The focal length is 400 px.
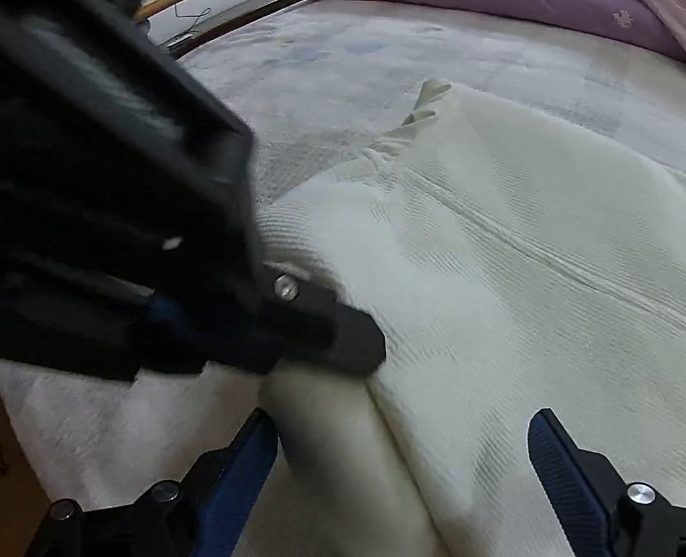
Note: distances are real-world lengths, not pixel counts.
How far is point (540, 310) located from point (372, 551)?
0.149 m

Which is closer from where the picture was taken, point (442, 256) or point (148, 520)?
point (148, 520)

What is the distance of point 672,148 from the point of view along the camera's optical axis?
282mm

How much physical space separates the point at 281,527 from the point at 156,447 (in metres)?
0.093

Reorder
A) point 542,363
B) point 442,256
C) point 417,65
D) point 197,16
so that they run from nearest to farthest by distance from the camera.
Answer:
1. point 542,363
2. point 442,256
3. point 417,65
4. point 197,16

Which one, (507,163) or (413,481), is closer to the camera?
(413,481)

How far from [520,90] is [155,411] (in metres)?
0.459

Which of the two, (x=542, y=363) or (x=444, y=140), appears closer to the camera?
(x=542, y=363)

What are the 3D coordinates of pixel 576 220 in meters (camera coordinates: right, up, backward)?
(0.150, 0.041, -0.224)

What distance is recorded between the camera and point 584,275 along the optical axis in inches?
7.94

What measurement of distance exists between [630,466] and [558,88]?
0.413 metres

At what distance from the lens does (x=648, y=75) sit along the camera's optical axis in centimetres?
39.2

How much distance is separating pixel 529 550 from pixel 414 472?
0.064 m

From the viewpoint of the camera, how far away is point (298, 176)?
1.096 ft

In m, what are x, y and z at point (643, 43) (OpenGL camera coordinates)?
(0.494, 0.432, -0.445)

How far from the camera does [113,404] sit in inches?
8.97

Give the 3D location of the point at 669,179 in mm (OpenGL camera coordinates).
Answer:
(264, 90, -237)

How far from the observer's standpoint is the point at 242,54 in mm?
592

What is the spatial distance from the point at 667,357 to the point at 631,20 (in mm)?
651

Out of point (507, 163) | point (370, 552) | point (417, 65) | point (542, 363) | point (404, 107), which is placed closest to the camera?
point (370, 552)

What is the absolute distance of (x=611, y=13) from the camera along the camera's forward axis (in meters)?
0.456

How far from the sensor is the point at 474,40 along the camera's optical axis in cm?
50.0

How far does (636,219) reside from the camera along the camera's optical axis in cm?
21.9
